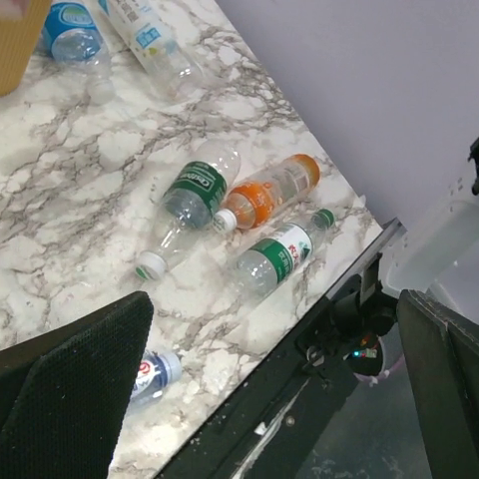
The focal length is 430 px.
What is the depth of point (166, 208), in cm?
51.4
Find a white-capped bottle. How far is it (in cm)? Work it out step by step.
Location: (195, 195)
Edges: (161, 200), (210, 223)
Span in the image = sqrt((210 - 161)^2 + (223 - 200)^2) = 54 px
True span ≈ 6.4 cm
Depth = focal length * true span / span in the image = 430 * 6.4 / 54 = 51.0 cm
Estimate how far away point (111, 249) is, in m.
0.492
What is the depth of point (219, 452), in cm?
47.1
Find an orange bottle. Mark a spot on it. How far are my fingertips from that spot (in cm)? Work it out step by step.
Where the fingertips would meet: at (273, 299), depth ≈ 14.9 cm
Orange bottle: at (279, 185), depth ≈ 62.3 cm
Ahead = object depth - fingertip depth = 62.3 - 14.9 = 47.4 cm
Right of the fingertips ≈ -1.3 cm
Down from the fingertips ≈ -10.5 cm
Total distance = sqrt(ahead^2 + right^2 + down^2) = sqrt(47.4^2 + (-1.3)^2 + (-10.5)^2) = 48.6 cm
